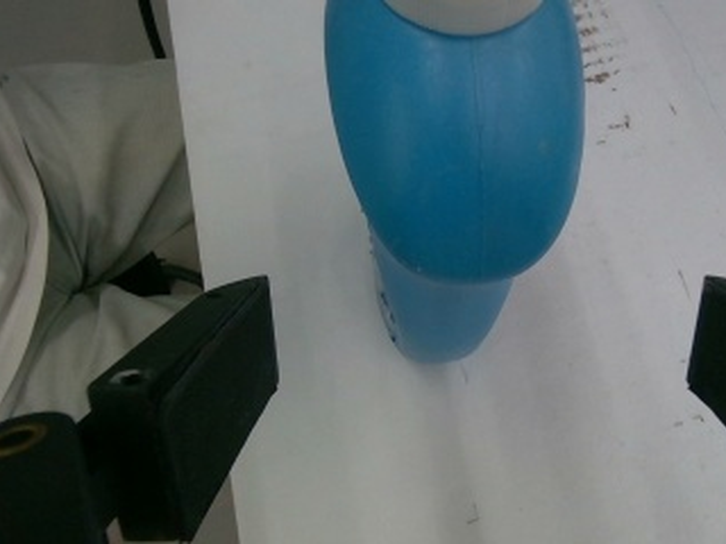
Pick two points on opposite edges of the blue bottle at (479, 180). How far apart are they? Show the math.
Actual span ≈ 4.4 cm
Opposite edges: (352, 180), (575, 180)
Span in pixels = 575 − 352 = 223 px
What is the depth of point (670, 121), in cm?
28.9
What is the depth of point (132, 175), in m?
0.42
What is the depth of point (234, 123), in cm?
27.6
